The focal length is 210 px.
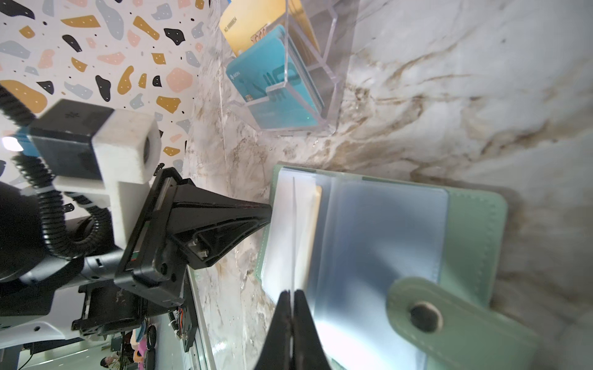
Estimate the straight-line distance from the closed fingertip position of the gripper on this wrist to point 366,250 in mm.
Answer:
46

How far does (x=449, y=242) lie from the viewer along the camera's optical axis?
0.085m

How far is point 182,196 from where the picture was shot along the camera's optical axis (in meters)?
0.171

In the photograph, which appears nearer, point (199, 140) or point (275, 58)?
point (275, 58)

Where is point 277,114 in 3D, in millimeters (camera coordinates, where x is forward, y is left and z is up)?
(168, 12, 51)

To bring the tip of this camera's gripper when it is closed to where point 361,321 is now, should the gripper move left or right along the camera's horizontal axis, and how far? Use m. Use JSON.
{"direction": "right", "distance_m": 0.036}

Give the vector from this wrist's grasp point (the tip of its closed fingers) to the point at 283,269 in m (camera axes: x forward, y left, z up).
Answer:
(0.065, 0.006, -0.012)

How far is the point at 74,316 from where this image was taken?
30.2cm

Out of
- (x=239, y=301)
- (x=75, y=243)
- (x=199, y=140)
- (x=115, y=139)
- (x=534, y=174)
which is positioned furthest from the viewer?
(x=199, y=140)

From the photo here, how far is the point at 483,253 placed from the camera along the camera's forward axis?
80mm

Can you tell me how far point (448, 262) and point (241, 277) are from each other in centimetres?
20.9

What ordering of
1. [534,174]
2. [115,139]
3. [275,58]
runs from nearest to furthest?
[534,174]
[115,139]
[275,58]

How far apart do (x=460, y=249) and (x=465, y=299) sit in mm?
17

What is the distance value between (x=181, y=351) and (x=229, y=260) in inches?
11.65

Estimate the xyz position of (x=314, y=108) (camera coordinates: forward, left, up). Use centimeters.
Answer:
(13.4, -1.4, 4.5)

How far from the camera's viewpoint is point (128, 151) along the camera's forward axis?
10.6cm

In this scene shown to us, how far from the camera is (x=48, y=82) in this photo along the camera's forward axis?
0.434 m

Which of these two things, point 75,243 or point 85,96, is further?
point 85,96

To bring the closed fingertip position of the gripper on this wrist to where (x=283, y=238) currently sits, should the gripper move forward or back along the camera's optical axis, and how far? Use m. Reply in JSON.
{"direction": "forward", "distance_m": 0.072}

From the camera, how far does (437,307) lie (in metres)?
0.067

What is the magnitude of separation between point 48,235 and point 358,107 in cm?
21.4

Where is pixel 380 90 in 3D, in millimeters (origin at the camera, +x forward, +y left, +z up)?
(121, -51, 50)

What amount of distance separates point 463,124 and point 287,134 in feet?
0.417

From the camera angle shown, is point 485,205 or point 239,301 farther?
point 239,301

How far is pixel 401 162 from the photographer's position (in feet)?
0.354

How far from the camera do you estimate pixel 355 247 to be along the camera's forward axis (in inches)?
4.53
